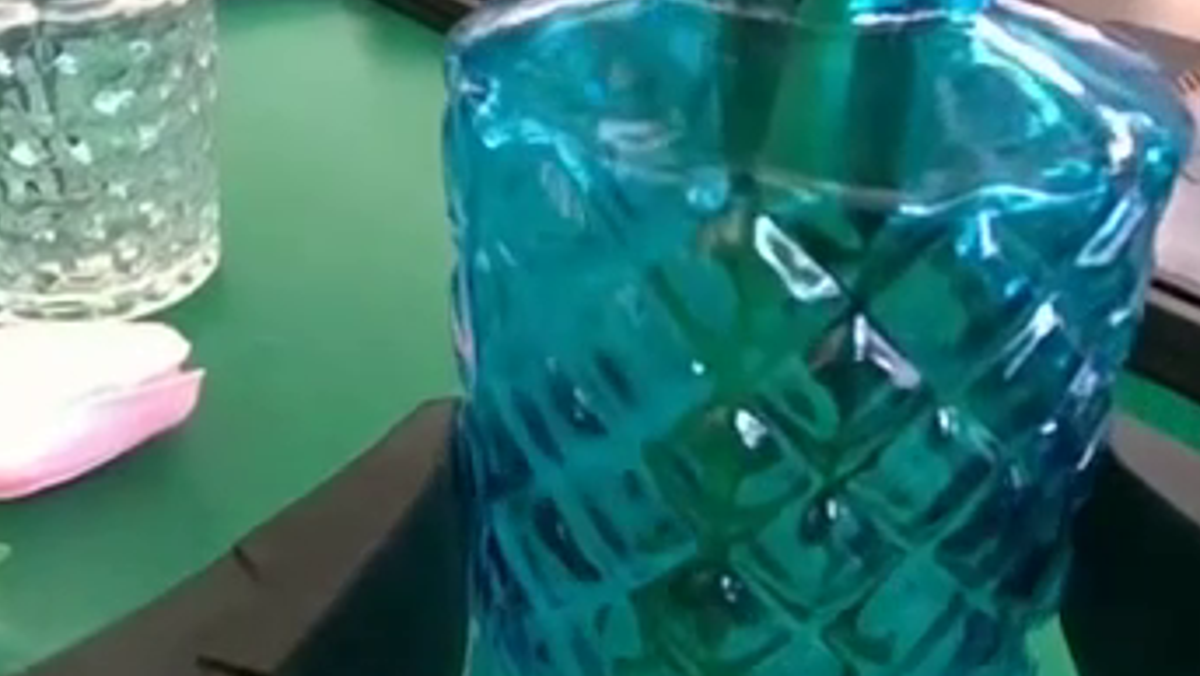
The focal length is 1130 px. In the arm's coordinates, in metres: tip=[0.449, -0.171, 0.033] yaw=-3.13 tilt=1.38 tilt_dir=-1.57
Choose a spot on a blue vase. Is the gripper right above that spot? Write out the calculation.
Blue vase: at (788, 323)
Where the gripper would land: (739, 471)
Error right in the image: about -0.002 m
Error up in the image: about -0.017 m, ignoring height (the point only appears above the landing spot because of the viewpoint)
Image right, in the arm's axes = (cos(yaw), sin(yaw)) = (cos(-3.13), sin(-3.13)) = (-1.000, -0.012)
Image up, in the arm's axes = (-sin(yaw), cos(yaw)) = (0.012, -1.000)
Move = error right * image right + error up * image up = -0.002 * (-1.000, -0.012) + (-0.017) * (0.012, -1.000) = (0.002, 0.017) m
New position = tip + move = (0.449, -0.171) + (0.002, 0.017) = (0.451, -0.154) m
Length of the move = sqrt(0.002^2 + 0.017^2) = 0.017 m
Lined up (within 0.02 m)? 0.017 < 0.02, so yes
